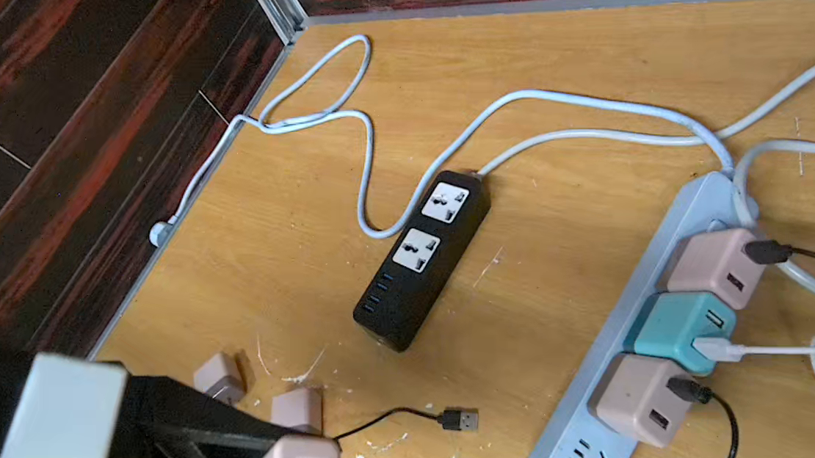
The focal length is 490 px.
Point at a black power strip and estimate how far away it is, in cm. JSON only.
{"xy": [401, 293], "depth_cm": 41.8}
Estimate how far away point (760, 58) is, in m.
0.395
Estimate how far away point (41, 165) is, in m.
0.609
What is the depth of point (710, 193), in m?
0.324
